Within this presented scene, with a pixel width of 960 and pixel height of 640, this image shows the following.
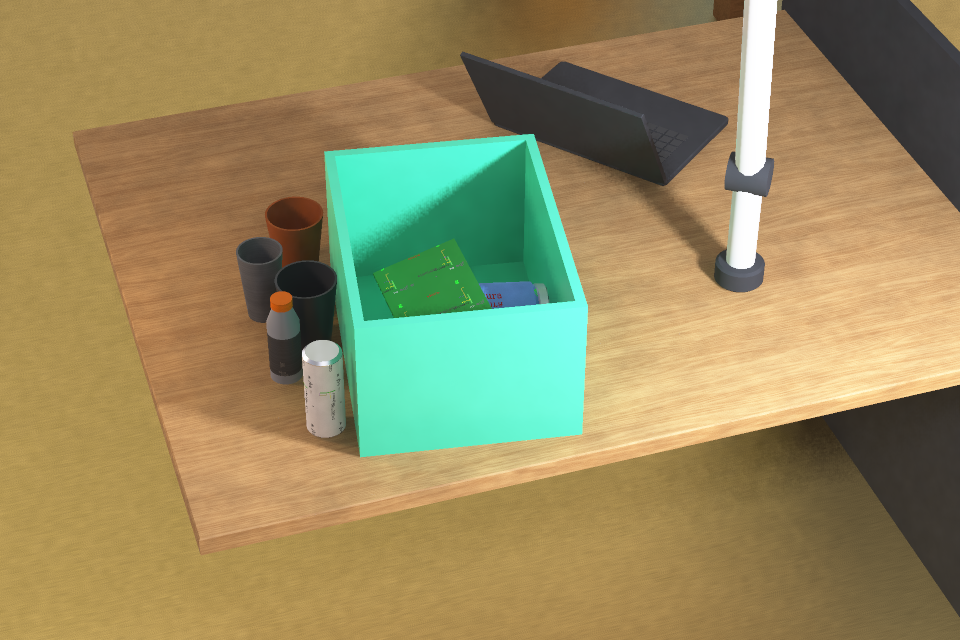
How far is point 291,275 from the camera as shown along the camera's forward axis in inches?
113.12

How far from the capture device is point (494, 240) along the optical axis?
3020 mm

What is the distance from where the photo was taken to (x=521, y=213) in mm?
2997

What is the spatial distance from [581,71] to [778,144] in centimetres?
36.8

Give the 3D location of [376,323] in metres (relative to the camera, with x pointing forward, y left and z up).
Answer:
(2.594, 0.131, -0.004)

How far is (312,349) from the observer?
268.8 cm

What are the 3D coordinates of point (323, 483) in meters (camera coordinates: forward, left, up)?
(2.684, 0.205, -0.214)

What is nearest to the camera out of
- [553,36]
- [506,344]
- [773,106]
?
[506,344]

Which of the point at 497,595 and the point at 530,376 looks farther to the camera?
the point at 497,595

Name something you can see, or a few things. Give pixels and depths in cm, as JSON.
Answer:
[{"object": "laptop", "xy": [596, 118], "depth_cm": 311.3}, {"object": "bottle", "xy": [284, 340], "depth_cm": 278.9}]

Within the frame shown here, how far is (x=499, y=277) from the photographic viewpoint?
3022 mm

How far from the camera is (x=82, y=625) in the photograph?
341.4 centimetres

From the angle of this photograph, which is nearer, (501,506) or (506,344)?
(506,344)

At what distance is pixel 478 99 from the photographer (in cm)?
340.1

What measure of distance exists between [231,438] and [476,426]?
33.1 cm

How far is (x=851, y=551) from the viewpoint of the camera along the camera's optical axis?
3552 millimetres

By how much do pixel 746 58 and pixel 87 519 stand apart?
1.536 m

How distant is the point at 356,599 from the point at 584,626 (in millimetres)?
387
